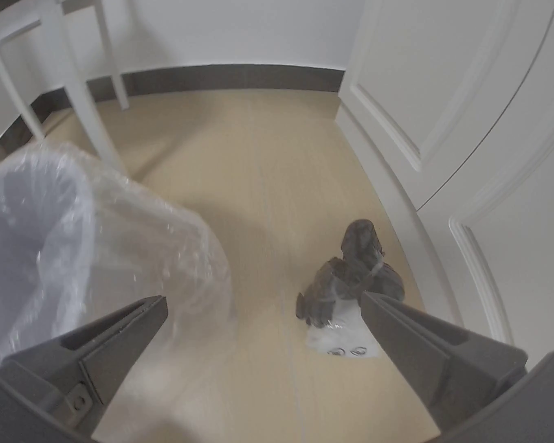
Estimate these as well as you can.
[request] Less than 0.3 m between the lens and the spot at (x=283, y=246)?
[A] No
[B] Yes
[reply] [A] No
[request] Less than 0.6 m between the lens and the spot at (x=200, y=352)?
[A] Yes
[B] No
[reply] [A] Yes
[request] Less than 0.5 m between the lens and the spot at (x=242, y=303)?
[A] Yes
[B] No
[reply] [A] Yes
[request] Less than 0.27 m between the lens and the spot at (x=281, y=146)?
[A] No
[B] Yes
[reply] [A] No
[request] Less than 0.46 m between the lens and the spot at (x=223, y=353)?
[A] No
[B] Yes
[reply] [B] Yes
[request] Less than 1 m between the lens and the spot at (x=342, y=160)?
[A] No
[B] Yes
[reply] [B] Yes
